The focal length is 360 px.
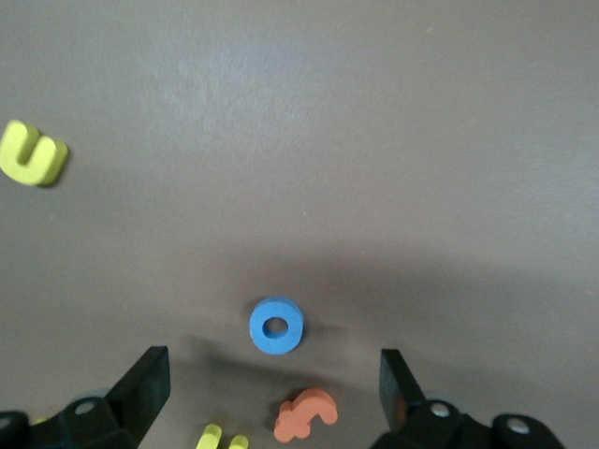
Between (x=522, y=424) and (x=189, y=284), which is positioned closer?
(x=522, y=424)

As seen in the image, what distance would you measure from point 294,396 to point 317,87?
0.478 feet

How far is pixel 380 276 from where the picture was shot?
16.8 centimetres

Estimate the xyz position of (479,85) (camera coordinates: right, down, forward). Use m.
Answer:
(0.079, -0.062, 0.159)

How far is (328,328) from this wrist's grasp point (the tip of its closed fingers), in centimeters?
2.7

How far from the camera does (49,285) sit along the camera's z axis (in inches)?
6.82

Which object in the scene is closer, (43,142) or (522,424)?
(522,424)

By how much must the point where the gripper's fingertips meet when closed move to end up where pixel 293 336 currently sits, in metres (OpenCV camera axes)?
(0.007, -0.009, 0.002)

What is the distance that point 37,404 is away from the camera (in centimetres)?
17.9

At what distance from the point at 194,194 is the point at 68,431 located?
10.0cm

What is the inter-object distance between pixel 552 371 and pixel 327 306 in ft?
0.36

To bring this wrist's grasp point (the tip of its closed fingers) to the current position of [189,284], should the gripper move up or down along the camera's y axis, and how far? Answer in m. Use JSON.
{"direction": "up", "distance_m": 0.032}

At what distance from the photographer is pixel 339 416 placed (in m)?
0.17

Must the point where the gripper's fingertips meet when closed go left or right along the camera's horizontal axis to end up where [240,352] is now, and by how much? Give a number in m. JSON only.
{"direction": "left", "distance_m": 0.019}

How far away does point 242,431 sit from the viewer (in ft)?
0.58

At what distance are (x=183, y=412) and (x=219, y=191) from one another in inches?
4.34

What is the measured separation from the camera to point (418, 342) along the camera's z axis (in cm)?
17.0

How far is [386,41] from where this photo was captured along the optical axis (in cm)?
15.9

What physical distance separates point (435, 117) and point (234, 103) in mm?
90

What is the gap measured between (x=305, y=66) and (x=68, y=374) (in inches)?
7.34

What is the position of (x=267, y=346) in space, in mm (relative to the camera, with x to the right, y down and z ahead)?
(-16, 56, 167)

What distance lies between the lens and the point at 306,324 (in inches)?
6.75

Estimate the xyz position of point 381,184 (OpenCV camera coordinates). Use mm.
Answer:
(36, -19, 164)

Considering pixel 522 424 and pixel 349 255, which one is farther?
pixel 349 255

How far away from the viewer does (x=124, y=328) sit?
0.571ft
